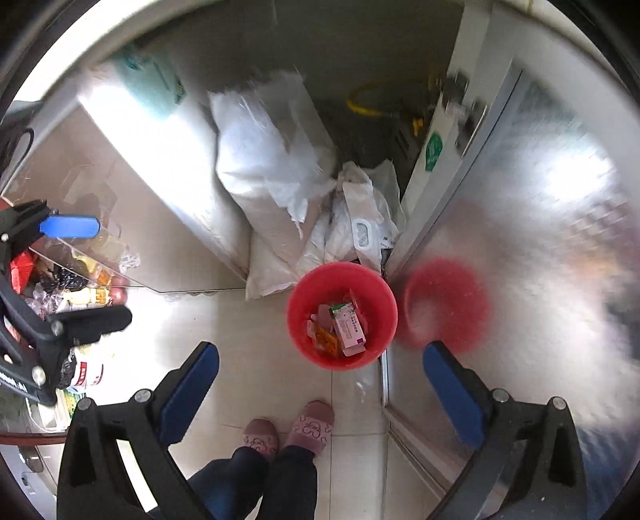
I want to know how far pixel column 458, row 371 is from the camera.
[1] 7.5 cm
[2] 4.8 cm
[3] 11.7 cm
1
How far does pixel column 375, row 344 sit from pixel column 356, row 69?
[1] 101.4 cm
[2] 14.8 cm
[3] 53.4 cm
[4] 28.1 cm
3
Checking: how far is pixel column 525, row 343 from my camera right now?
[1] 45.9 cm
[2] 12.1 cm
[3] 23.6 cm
2
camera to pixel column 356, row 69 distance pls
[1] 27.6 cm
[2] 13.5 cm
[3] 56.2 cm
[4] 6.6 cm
1
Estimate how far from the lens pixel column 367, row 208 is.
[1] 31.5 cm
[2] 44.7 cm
2
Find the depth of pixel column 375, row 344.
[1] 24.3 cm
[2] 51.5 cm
2
